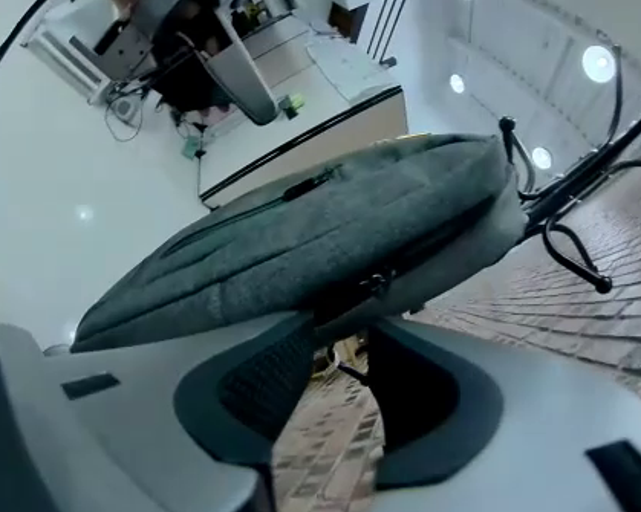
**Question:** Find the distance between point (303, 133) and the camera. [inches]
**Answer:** around 58.5 in

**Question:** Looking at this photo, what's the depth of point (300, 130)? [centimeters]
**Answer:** around 150.2 cm

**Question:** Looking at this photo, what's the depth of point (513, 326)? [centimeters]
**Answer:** around 67.8 cm

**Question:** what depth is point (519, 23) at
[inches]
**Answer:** around 63.1 in

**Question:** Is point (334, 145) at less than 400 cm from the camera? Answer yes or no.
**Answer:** yes

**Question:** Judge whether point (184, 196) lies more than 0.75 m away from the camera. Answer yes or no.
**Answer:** yes

